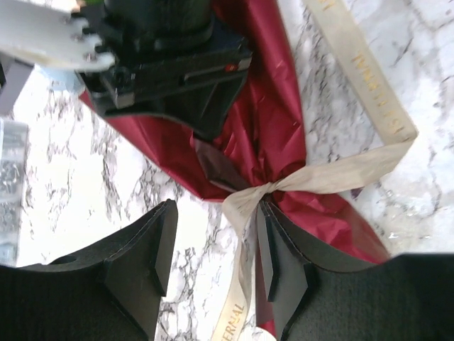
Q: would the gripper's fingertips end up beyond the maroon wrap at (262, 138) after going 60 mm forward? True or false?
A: False
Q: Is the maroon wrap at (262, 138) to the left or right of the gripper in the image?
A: right
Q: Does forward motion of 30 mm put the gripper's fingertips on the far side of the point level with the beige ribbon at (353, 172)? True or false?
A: False
